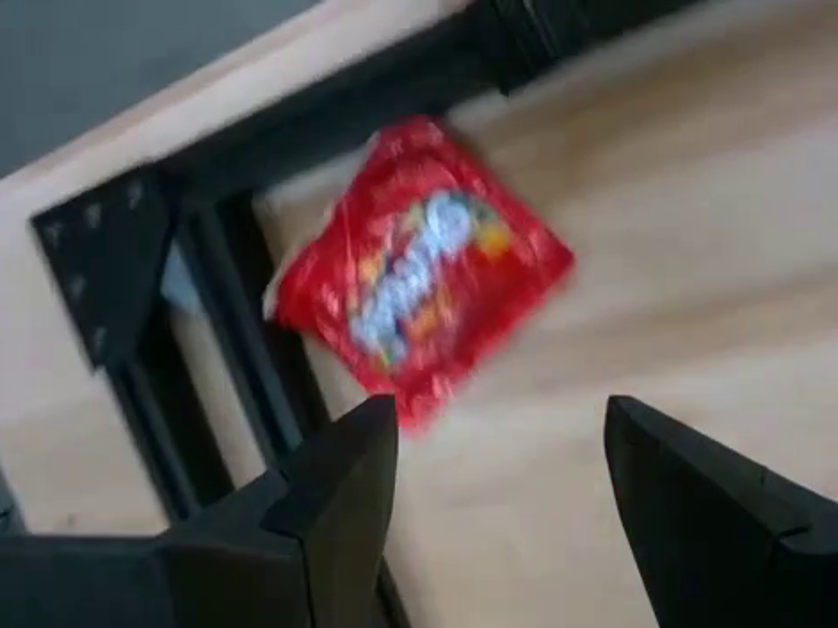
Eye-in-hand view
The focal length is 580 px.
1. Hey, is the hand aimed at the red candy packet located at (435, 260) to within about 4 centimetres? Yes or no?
Yes.
